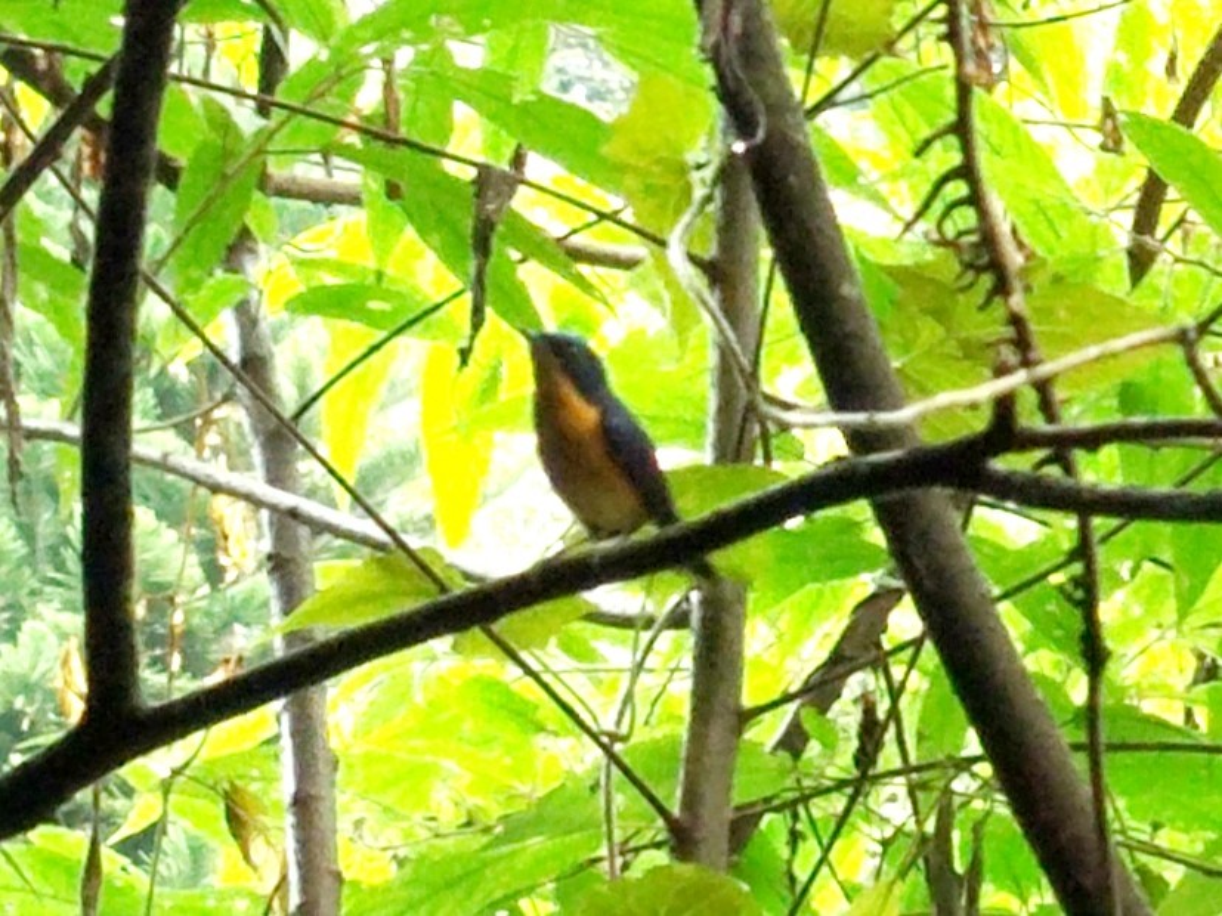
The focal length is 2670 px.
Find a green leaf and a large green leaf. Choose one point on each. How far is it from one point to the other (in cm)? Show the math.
Green leaf: at (529, 118), depth: about 127.6 cm
Large green leaf: at (449, 226), depth: about 129.5 cm
Difference in the image plane: about 6.4 cm
Depth difference = 129.5 - 127.6 = 1.9 cm
Straight-line distance = sqrt(difference in the image plane^2 + depth difference^2) = sqrt(6.4^2 + 1.9^2) = 6.7 cm
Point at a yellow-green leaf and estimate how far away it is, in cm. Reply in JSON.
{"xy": [455, 436], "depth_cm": 171.4}
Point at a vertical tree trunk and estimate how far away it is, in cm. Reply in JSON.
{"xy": [723, 594], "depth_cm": 139.5}
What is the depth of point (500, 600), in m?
1.032
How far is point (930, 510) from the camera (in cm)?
124.8
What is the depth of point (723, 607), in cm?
139.3
